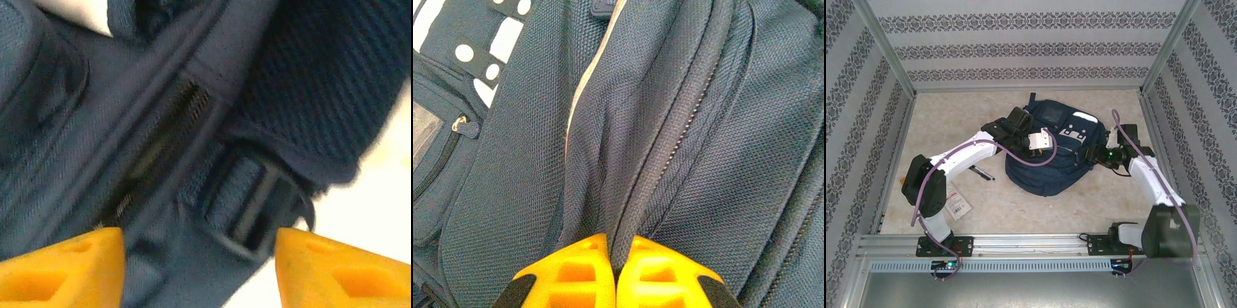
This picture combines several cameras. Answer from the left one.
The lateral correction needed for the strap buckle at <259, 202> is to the right.
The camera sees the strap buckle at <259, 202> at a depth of 4.8 inches.
